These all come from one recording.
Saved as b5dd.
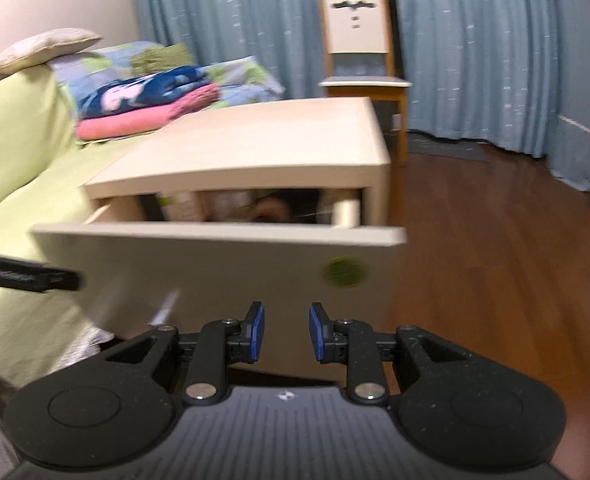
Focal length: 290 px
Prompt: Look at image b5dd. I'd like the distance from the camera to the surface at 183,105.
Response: Seen from the camera, the surface at 183,105 lies at a depth of 833 mm.

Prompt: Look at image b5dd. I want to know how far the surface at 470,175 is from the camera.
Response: From where the picture was taken, the surface at 470,175 is about 1175 mm away.

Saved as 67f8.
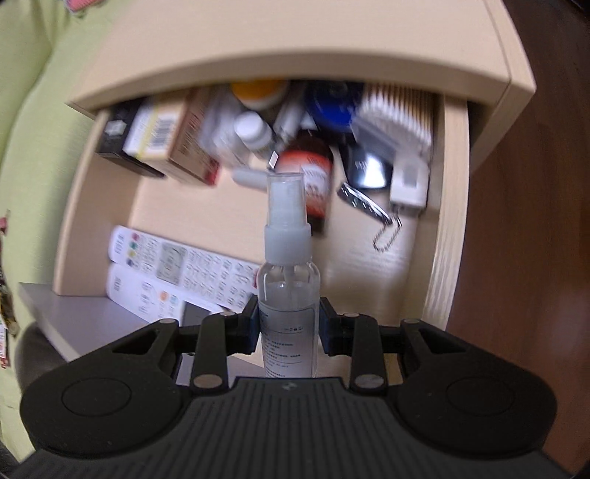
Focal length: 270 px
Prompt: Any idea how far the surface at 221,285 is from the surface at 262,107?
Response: In the real scene, the surface at 221,285 and the surface at 262,107 are separated by 144 mm, point to point.

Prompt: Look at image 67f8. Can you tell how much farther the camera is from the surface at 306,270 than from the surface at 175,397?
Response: The depth gap between the surface at 175,397 and the farther surface at 306,270 is 61 mm.

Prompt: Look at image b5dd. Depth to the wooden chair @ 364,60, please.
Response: The depth of the wooden chair @ 364,60 is 1317 mm.

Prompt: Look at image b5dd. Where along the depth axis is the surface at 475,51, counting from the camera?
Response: From where the picture was taken, the surface at 475,51 is about 1096 mm away.

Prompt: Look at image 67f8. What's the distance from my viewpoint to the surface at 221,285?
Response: The distance from the camera to the surface at 221,285 is 218 mm.

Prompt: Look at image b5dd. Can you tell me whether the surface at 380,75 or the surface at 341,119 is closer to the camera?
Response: Of the two, the surface at 380,75 and the surface at 341,119, the one nearest the camera is the surface at 341,119.

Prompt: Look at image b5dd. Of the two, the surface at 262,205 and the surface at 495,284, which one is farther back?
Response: Of the pair the surface at 262,205 and the surface at 495,284, the one farther out is the surface at 495,284.

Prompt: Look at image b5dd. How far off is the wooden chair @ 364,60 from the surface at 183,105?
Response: The distance from the surface at 183,105 to the wooden chair @ 364,60 is 1034 mm.

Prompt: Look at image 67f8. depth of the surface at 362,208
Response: The photo places the surface at 362,208 at a depth of 208 mm.

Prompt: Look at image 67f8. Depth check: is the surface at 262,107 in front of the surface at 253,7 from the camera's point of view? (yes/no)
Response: no

